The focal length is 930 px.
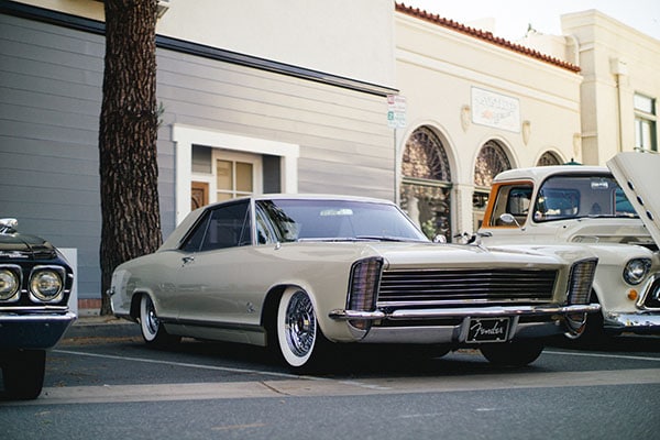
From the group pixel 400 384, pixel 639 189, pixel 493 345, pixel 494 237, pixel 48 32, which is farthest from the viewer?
pixel 48 32

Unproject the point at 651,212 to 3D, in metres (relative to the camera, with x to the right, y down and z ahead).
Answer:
(2.96, -0.07, 8.58)

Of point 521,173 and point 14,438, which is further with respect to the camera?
point 521,173

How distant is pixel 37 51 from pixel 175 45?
7.49 feet

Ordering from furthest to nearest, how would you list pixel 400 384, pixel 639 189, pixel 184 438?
pixel 639 189 → pixel 400 384 → pixel 184 438

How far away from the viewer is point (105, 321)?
10.4 meters

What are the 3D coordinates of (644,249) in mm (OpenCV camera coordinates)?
(2919, 271, 8664)

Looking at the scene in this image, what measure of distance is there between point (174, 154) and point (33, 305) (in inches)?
368

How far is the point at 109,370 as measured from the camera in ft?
23.3

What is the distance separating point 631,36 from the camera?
2641cm

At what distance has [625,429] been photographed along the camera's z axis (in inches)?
168

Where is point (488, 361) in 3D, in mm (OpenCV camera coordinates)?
(1328, 1181, 7789)

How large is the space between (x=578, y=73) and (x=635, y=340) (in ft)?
51.0

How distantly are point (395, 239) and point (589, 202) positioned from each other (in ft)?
11.3

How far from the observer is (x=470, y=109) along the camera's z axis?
67.6 feet

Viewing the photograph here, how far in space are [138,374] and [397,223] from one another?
2.42m

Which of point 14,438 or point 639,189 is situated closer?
point 14,438

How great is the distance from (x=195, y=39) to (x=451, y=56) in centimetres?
722

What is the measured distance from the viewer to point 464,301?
6355 millimetres

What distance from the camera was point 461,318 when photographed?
20.6ft

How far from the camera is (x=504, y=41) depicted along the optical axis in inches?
847

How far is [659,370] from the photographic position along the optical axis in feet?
22.9
